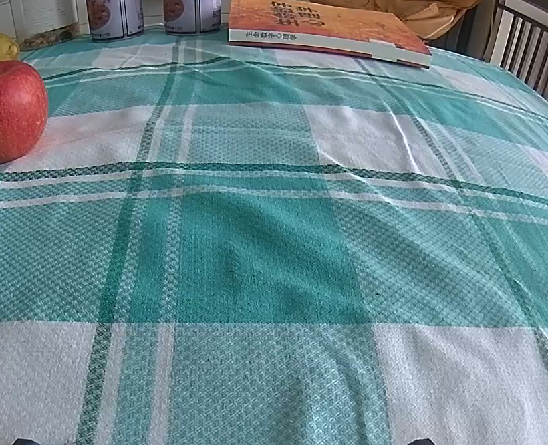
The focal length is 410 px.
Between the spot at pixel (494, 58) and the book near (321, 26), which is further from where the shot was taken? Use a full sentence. Of the pair the book near (321, 26) and the spot at pixel (494, 58), the one farther out is the spot at pixel (494, 58).
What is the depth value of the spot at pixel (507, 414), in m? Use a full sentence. From the lens, the spot at pixel (507, 414) is about 0.115 meters away.
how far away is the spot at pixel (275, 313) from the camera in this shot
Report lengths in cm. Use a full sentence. The camera is separated from the spot at pixel (275, 313) by 13.8 centimeters.
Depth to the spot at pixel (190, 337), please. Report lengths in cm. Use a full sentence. The spot at pixel (190, 337) sits 12.7 centimeters from the camera.
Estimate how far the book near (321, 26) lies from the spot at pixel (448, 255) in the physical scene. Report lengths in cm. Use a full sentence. The spot at pixel (448, 255) and the book near (321, 26) sit about 30.8 centimeters from each other.
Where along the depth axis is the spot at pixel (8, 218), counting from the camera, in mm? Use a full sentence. The range from the camera to the spot at pixel (8, 218) is 167 millimeters.
